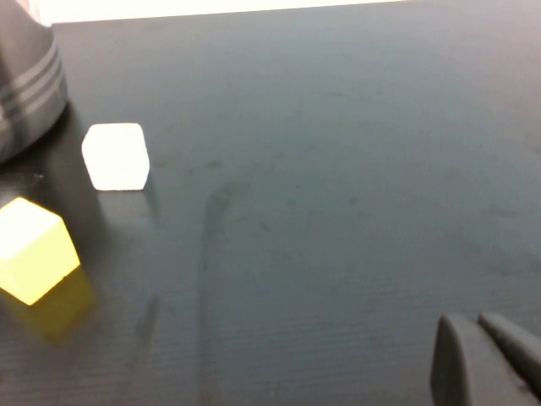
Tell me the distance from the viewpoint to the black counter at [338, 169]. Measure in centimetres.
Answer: The depth is 39.2 cm.
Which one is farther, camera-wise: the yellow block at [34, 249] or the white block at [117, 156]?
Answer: The white block is farther.
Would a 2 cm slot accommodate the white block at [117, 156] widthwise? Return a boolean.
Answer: False
